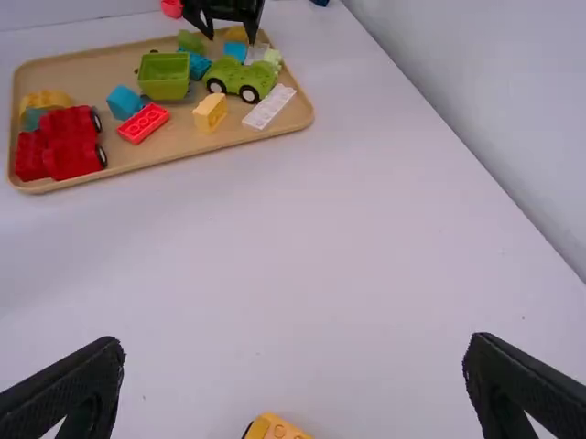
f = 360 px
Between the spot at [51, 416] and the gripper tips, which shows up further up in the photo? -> In the photo, the gripper tips appear further up.
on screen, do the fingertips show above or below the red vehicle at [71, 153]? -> The fingertips appear below the red vehicle at [71, 153] in the 2D image.
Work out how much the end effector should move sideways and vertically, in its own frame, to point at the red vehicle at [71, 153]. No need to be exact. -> To center the red vehicle at [71, 153] on the tool axis, the gripper moves 253mm left and 31mm down.
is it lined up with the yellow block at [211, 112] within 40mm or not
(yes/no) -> no
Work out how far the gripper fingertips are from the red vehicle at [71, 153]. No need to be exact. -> The fingertips are 413mm from the red vehicle at [71, 153].
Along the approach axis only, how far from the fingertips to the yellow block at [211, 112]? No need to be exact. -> 396mm or so.
